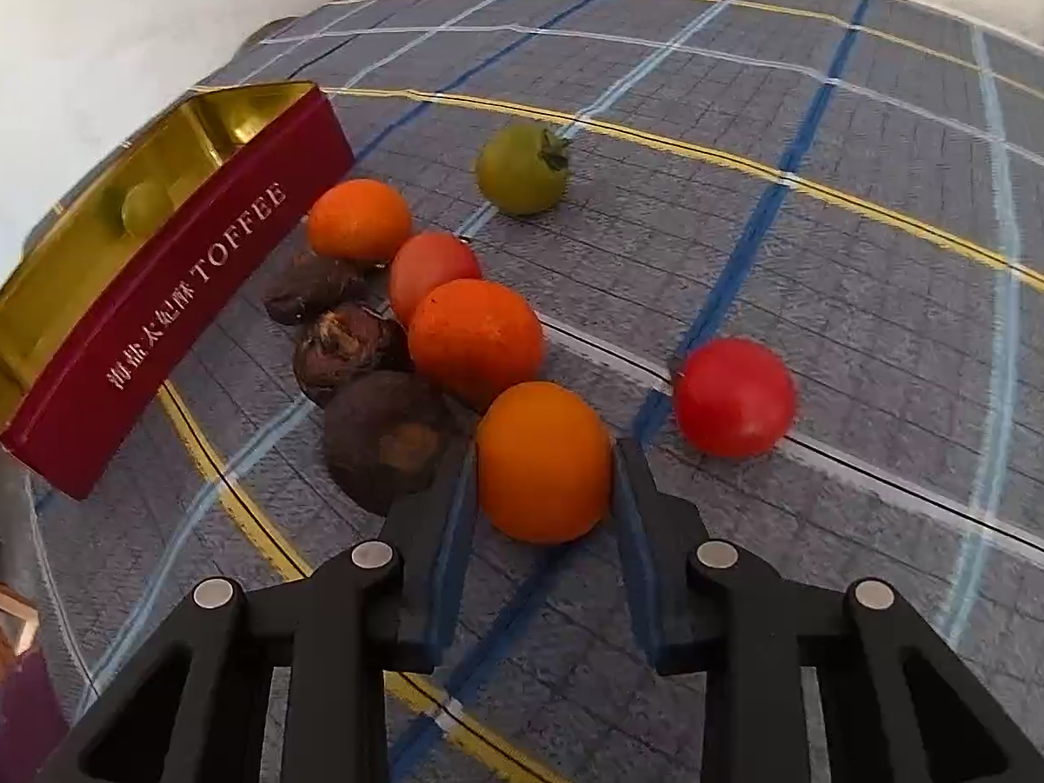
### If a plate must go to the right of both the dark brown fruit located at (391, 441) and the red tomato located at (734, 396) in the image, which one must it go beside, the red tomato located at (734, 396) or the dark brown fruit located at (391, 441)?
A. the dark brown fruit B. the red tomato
B. the red tomato

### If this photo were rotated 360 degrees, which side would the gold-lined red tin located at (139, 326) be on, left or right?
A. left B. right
A. left

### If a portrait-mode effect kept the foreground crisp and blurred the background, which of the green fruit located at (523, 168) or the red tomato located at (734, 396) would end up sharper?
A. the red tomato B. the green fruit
A. the red tomato

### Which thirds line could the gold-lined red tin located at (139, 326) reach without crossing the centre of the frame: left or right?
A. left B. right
A. left

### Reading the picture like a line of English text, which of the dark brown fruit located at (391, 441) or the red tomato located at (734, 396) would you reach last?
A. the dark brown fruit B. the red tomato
B. the red tomato

